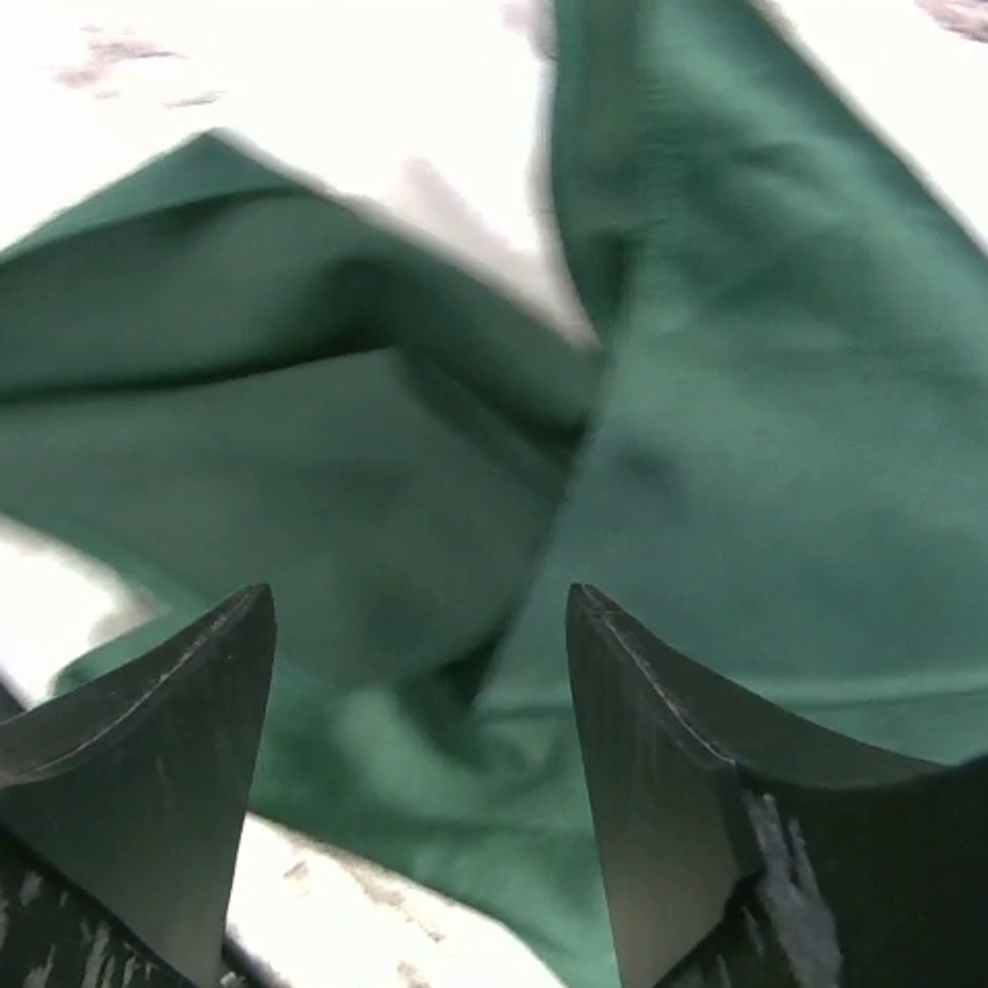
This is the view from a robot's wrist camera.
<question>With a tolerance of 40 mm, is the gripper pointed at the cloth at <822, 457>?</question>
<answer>No.</answer>
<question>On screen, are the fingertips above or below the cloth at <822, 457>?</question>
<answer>Below.</answer>
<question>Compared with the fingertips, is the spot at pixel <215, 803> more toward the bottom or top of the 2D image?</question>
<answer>Bottom.</answer>
